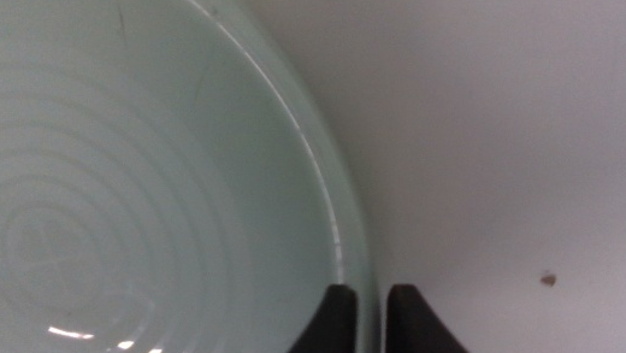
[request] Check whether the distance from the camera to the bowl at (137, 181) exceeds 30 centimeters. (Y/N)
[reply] N
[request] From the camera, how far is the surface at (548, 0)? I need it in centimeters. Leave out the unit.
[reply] 12
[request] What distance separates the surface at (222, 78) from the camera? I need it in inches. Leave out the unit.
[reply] 5
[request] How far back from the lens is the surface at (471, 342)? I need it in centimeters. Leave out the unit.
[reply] 15
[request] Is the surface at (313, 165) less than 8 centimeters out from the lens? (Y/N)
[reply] N
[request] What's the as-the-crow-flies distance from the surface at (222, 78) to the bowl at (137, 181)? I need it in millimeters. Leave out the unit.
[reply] 35
